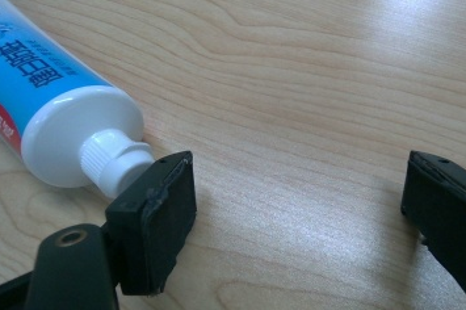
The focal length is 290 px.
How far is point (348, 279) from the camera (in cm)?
9.4
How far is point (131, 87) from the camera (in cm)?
13.5
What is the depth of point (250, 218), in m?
0.104
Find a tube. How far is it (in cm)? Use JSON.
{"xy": [55, 107], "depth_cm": 8.2}
